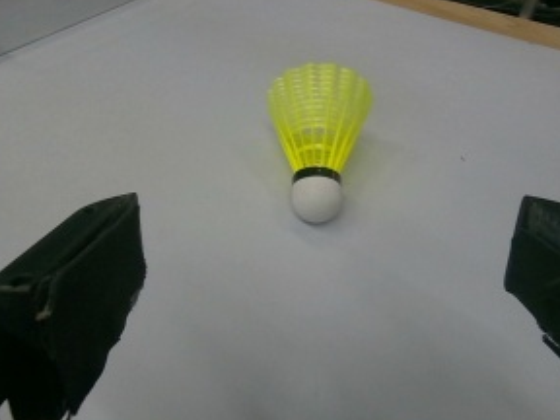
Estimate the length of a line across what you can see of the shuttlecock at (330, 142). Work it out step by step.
True size ≈ 7.3 cm
Edges: (311, 65), (342, 191)
Size in the image = √((342 − 311)² + (191 − 65)²) = 130 px
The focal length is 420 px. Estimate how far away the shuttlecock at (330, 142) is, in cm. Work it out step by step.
Distance = focal length × true size / size in the image = 420 × 7.3 / 130 = 23.6 cm
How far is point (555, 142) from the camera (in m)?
0.274
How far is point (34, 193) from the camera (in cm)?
25.3
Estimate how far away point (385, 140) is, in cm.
27.9
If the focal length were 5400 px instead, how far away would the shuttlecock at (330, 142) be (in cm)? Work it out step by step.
Distance = focal length × true size / size in the image = 5400 × 7.3 / 130 = 303.2 cm
